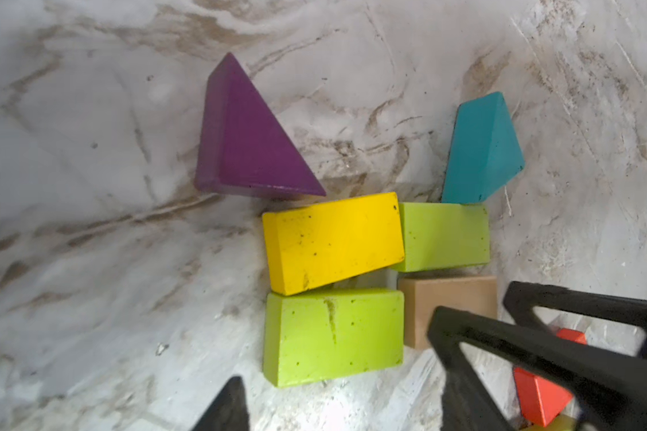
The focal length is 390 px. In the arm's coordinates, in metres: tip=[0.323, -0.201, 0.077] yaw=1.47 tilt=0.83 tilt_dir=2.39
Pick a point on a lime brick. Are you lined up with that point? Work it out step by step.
Lime brick: at (334, 328)
Where the gripper would land, going straight down: (250, 335)
Error right in the image ≈ 0.029 m
Error up in the image ≈ 0.002 m
Image right, in the arm's axes = (cos(yaw), sin(yaw)) = (cos(1.47), sin(1.47)) = (0.101, 0.995)
Image up, in the arm's axes = (-sin(yaw), cos(yaw)) = (-0.995, 0.101)
Move = error right × image right + error up × image up = 0.029 × (0.101, 0.995) + 0.002 × (-0.995, 0.101) = (0.001, 0.029) m
Goal = tip + move = (0.323, -0.201) + (0.001, 0.029) = (0.324, -0.172) m
Length of the move = √(0.001² + 0.029²) = 0.029 m
Lined up (within 0.02 m)? 0.029 ≥ 0.02, so no
